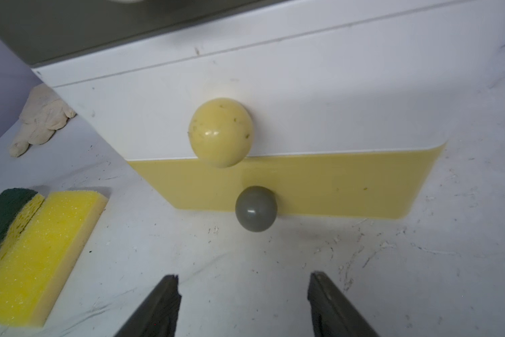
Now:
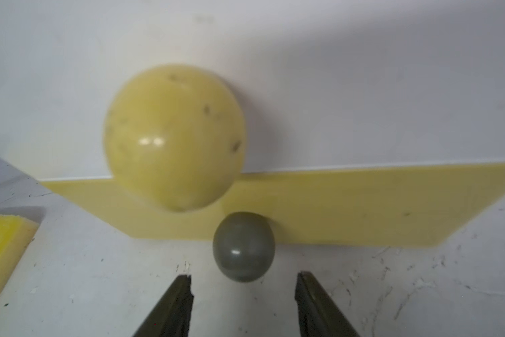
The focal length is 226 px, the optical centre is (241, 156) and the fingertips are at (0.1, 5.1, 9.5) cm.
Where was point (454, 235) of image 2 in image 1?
[413, 211]
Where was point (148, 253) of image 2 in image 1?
[188, 220]
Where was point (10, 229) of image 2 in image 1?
[91, 200]
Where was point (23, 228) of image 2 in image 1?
[99, 200]
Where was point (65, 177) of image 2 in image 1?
[144, 159]
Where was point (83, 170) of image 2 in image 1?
[157, 154]
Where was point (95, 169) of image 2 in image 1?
[164, 153]
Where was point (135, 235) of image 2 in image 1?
[179, 207]
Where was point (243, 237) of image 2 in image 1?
[255, 202]
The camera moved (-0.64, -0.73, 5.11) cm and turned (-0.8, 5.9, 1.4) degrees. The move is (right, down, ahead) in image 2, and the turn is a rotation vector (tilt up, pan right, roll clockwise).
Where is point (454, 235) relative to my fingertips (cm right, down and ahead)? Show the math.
Match in image 1: (413, 211)
Lens distortion: small
Corrected for the turn = (413, 211) rotated by (0.8, -5.9, -1.4) degrees = (379, 200)
Parallax in x = 379 - 454 = -75 px
Pixels from centre = 379 - 241 = 138 px
Depth = (focal length * move right - pixels from centre * move ahead) / parallax = (226 * (-0.64) - 138 * 5.11) / (-75) = (-144.64 - 705.18) / (-75) = -849.82 / (-75) = 11.3 cm
Right of the camera ≈ 10.7 cm
Down from the camera ≈ 3.7 cm
From the fingertips = (right, down, depth) - fingertips = (10.7, 3.7, 11.3) - (0.1, 5.1, 9.5) = (10.6, -1.4, 1.8) cm
Would closing now pinch that exact spot? no
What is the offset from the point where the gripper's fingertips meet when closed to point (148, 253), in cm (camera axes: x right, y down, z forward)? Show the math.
Match in image 1: (188, 220)
Lens distortion: small
Corrected for the turn = (188, 220) rotated by (0.8, -5.9, -1.4) degrees = (165, 220)
Parallax in y = 220 - 253 = -33 px
Pixels from centre = 220 - 156 = 64 px
Depth = (focal length * move down - pixels from centre * move ahead) / parallax = (226 * (-0.73) - 64 * 5.11) / (-33) = (-164.98 - 327.04) / (-33) = -492.02 / (-33) = 14.9 cm
Right of the camera ≈ -6.1 cm
Down from the camera ≈ 6.0 cm
From the fingertips = (right, down, depth) - fingertips = (-6.1, 6.0, 14.9) - (0.1, 5.1, 9.5) = (-6.2, 0.9, 5.4) cm
Would closing now pinch that exact spot? no
